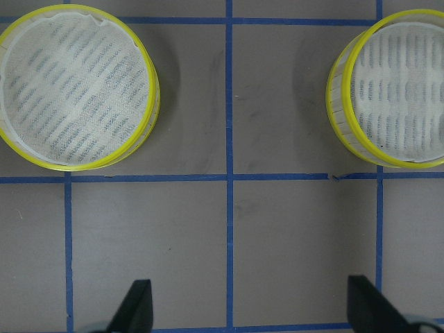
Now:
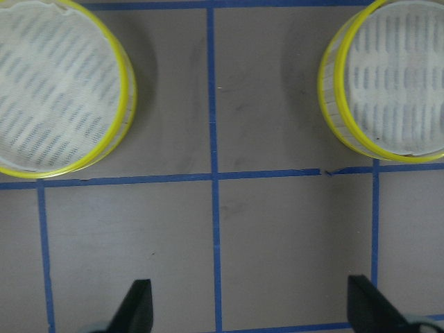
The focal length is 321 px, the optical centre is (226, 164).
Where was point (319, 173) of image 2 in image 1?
[327, 177]
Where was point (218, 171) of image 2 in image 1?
[233, 172]
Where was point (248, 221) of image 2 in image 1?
[259, 220]
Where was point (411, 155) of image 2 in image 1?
[413, 161]
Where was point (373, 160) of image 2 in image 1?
[377, 167]
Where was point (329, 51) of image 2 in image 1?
[337, 65]
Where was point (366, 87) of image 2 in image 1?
[371, 99]
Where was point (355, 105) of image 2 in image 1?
[361, 114]
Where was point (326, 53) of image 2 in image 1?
[334, 67]
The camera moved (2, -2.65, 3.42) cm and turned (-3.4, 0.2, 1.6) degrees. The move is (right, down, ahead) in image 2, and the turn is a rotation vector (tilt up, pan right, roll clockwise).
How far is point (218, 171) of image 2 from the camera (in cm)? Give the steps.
In image 1: (233, 172)
Lens distortion: small
Without the rotation = (233, 172) rotated by (3.4, -0.2, -1.6) degrees = (232, 153)
Shift in y = 153 - 171 = -18 px
Pixels from centre = 153 - 164 = -11 px
Depth = (focal length * move down - pixels from centre * move ahead) / shift = (321 * (-2.65) - (-11) * 3.42) / (-18) = (-850.65 - (-37.62)) / (-18) = -813.03 / (-18) = 45.2 cm
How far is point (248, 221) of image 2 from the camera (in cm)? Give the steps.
In image 1: (259, 220)
Lens distortion: small
Without the rotation = (259, 220) rotated by (3.4, -0.2, -1.6) degrees = (259, 200)
Shift in y = 200 - 221 = -21 px
Pixels from centre = 200 - 164 = 36 px
Depth = (focal length * move down - pixels from centre * move ahead) / shift = (321 * (-2.65) - 36 * 3.42) / (-21) = (-850.65 - 123.12) / (-21) = -973.77 / (-21) = 46.4 cm
